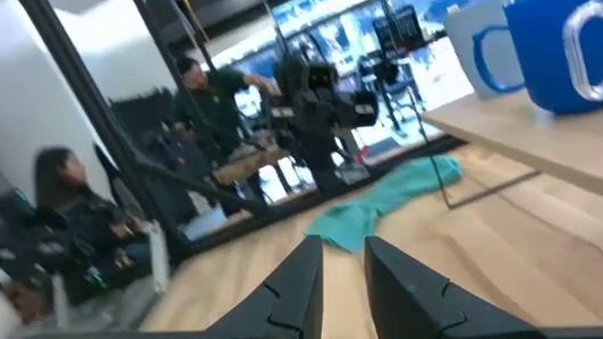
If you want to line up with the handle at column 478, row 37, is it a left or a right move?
Hmm, right.
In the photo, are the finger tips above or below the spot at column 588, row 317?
In the photo, the finger tips are above the spot at column 588, row 317.
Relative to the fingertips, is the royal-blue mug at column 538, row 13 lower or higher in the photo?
In the photo, the royal-blue mug at column 538, row 13 appears higher than the fingertips.
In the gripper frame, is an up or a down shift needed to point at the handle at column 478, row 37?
It's up.
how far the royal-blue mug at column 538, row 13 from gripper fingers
The royal-blue mug at column 538, row 13 is 9.4in away.
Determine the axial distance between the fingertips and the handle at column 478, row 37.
Still 9.8in.
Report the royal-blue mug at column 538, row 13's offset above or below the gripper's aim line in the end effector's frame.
The gripper should go 3.1in up.
